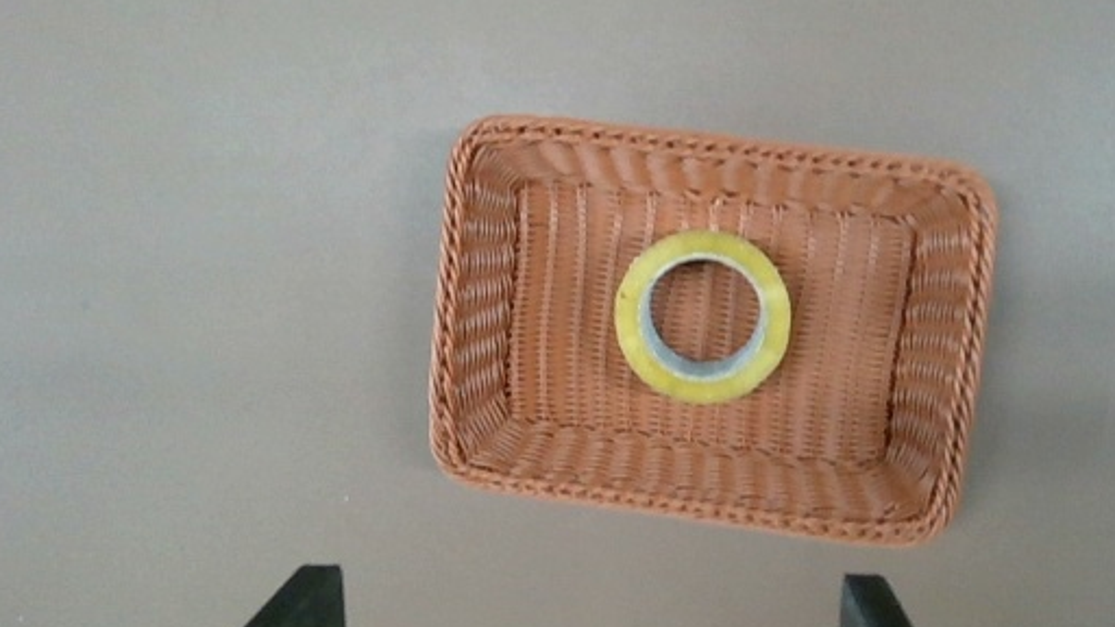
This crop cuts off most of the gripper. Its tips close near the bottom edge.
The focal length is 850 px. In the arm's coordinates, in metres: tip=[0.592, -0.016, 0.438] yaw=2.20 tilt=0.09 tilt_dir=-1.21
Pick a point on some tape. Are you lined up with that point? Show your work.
Tape: at (691, 379)
Spot straight below the gripper: (689, 350)
Error right in the picture ≈ 0.003 m
Error up in the picture ≈ -0.013 m
Picture right, in the arm's axes = (cos(yaw), sin(yaw)) = (cos(2.20), sin(2.20)) = (-0.589, 0.808)
Picture up, in the arm's axes = (-sin(yaw), cos(yaw)) = (-0.808, -0.589)
Move = error right * picture right + error up * picture up = 0.003 * (-0.589, 0.808) + (-0.013) * (-0.808, -0.589) = (0.009, 0.010) m
New position = tip + move = (0.592, -0.016) + (0.009, 0.010) = (0.601, -0.006) m
Length of the move = sqrt(0.009^2 + 0.010^2) = 0.013 m
Lined up (within 0.02 m)? 0.013 < 0.02, so yes
